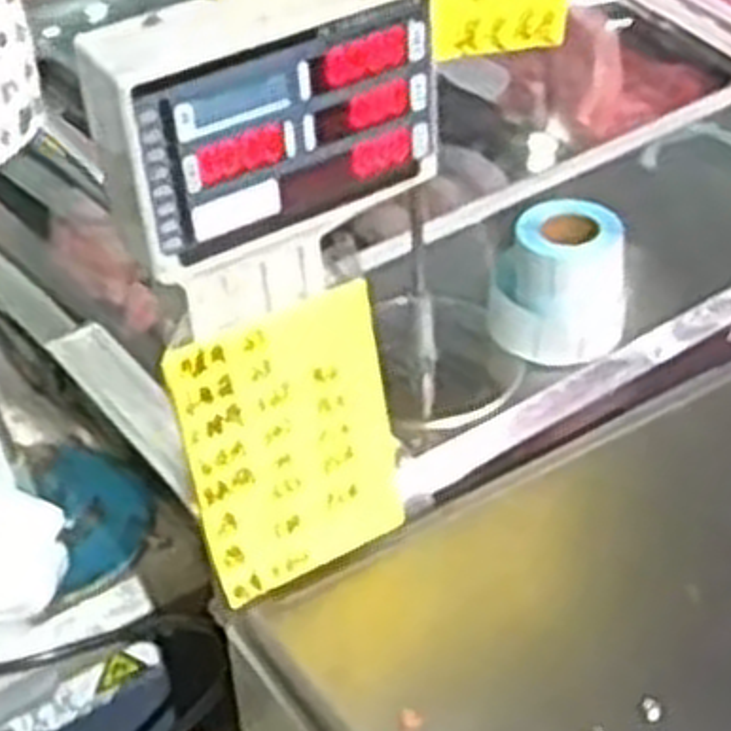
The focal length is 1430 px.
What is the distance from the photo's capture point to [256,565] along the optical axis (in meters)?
0.737

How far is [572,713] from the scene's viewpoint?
2.226ft

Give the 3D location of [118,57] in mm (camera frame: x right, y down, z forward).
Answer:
(-95, -118, 589)

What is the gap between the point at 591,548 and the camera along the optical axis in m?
0.756

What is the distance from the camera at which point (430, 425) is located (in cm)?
98.9

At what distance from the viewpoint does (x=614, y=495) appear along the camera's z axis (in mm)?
784

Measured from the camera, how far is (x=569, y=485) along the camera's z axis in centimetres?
79.2

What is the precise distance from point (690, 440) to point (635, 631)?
14.5 cm

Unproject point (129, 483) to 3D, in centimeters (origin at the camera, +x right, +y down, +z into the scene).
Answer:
(-15.1, 7.8, 93.7)

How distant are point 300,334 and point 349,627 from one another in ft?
0.508

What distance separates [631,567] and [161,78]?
34.8cm

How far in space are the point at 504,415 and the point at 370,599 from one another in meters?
0.281

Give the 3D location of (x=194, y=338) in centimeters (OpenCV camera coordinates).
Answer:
(-7.7, -1.1, 66.6)

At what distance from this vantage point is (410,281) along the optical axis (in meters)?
1.069

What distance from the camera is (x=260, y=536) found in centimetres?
73.5

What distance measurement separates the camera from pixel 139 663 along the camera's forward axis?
922 mm
